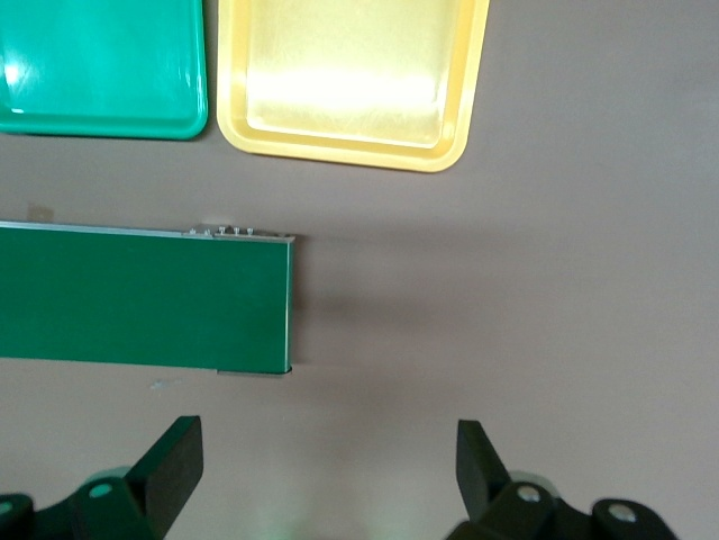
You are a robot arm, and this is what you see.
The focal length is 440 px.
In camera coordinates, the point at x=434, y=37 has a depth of forty-six centimetres.
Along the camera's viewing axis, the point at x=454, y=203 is fifty-one centimetres out.
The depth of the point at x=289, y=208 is fifty-one centimetres.
